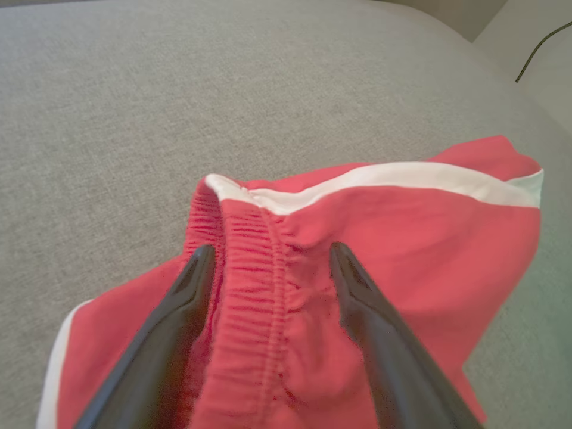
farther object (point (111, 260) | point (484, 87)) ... point (484, 87)
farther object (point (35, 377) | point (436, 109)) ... point (436, 109)
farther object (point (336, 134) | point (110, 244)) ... point (336, 134)
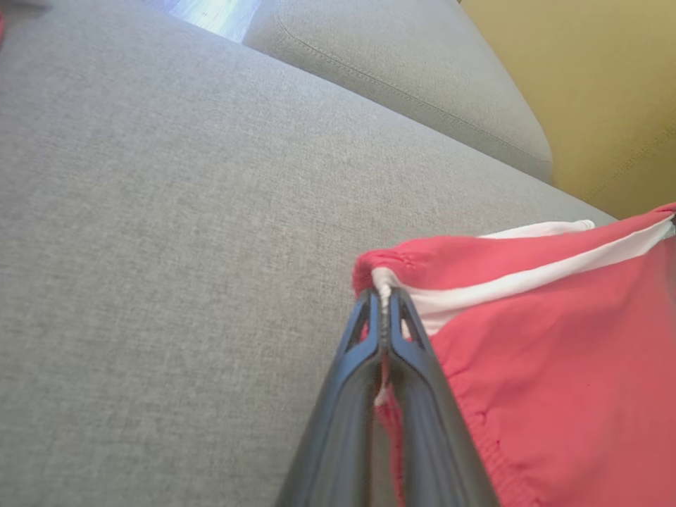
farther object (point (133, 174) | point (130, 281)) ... point (133, 174)
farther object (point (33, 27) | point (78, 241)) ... point (33, 27)
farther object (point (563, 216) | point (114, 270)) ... point (563, 216)
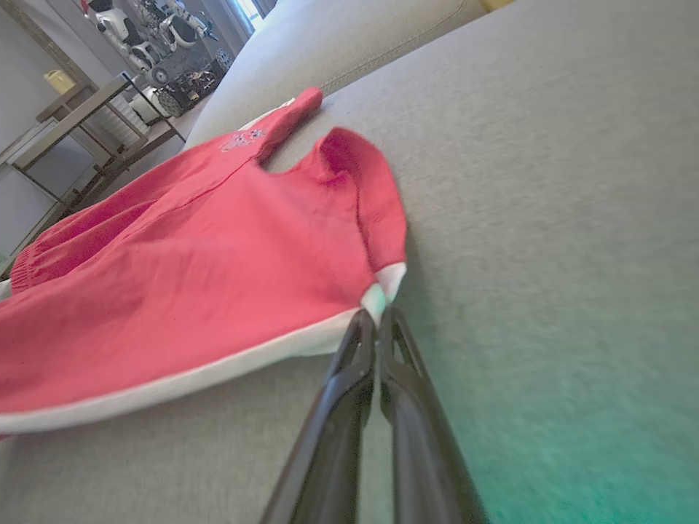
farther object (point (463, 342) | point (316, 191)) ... point (316, 191)
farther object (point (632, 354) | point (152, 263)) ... point (152, 263)
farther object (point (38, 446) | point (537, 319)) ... point (38, 446)
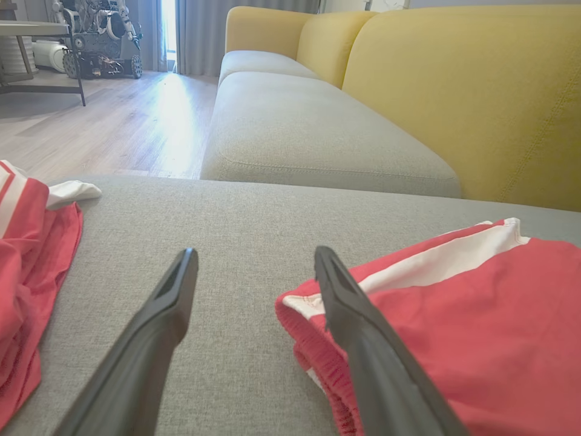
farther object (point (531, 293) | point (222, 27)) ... point (222, 27)
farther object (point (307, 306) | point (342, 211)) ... point (342, 211)
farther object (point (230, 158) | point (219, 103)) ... point (219, 103)
